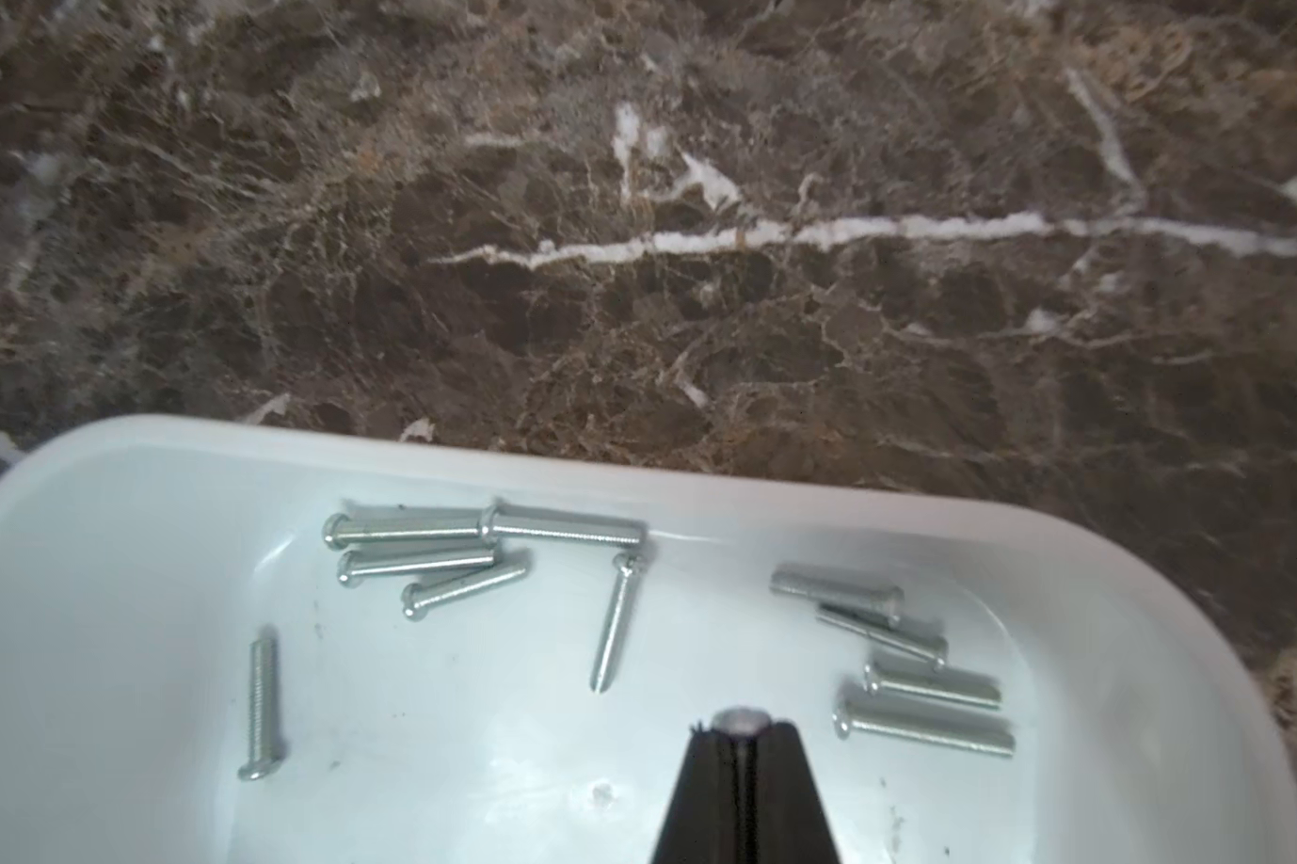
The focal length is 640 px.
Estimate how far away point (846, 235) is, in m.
0.175
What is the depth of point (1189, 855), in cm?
10.9
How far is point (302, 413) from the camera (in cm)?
18.8
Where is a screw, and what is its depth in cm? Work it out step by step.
Location: (866, 720)
Endpoints: (833, 717), (1012, 752)
Size in pixels = sqrt((1012 - 833)^2 + (752 - 717)^2) = 182 px
Physical size: about 4.4 cm
Distance = focal length * physical size / size in pixels = 640 * 4.4 / 182 = 15.5 cm
